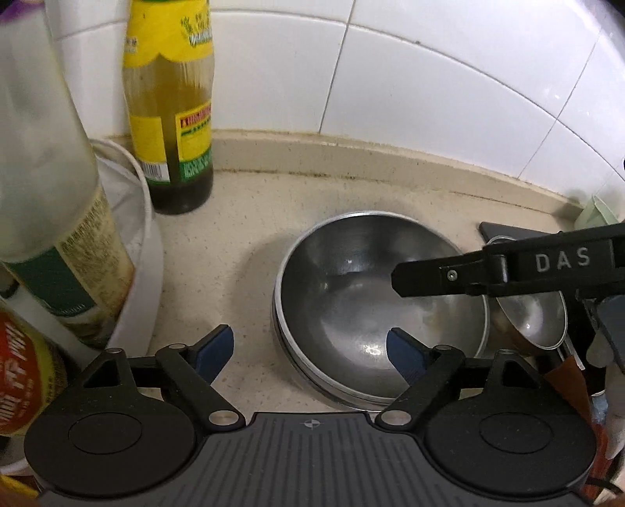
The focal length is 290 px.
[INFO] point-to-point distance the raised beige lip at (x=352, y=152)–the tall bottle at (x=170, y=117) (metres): 0.187
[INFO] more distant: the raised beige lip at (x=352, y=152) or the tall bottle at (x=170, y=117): raised beige lip
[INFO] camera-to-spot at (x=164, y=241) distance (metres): 0.216
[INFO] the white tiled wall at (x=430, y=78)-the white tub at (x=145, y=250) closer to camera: white tub
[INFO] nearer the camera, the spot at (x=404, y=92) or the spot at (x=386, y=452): spot at (x=386, y=452)
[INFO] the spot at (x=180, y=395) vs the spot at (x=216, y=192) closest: spot at (x=180, y=395)
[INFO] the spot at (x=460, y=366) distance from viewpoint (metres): 0.082
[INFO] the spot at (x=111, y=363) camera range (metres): 0.076
